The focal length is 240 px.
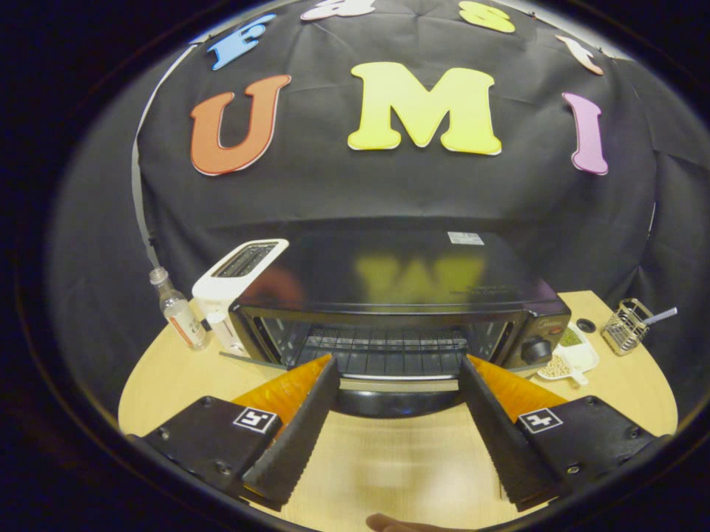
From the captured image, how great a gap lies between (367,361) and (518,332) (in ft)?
0.661

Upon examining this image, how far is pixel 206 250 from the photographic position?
1.934 ft

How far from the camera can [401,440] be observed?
8.72 inches

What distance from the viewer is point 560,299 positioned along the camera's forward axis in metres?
0.165

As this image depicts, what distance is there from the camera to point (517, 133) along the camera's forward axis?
372 mm

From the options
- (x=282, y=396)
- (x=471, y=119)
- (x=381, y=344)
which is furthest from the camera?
(x=471, y=119)

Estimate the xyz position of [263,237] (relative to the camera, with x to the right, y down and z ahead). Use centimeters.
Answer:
(-22.3, -7.9, 55.4)

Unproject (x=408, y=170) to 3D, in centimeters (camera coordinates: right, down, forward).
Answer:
(10.3, -23.0, 45.8)

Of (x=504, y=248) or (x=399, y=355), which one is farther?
(x=399, y=355)

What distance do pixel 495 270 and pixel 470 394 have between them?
0.170 metres

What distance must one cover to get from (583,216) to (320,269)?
2.206 feet

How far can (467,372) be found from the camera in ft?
0.381

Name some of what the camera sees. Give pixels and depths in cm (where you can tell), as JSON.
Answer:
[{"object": "toaster oven", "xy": [396, 311], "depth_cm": 18.6}, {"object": "white divided dish", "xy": [574, 357], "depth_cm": 25.2}, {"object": "small clear bottle", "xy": [177, 311]}, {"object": "white toaster", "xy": [237, 284], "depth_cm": 31.7}, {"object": "wire basket", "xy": [625, 326]}, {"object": "wooden table", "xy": [396, 457]}]

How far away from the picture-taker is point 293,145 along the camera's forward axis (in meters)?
0.459

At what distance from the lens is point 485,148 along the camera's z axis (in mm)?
408

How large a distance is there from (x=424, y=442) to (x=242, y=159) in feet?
2.278

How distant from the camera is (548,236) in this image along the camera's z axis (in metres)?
0.464

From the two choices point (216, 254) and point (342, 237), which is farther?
point (216, 254)
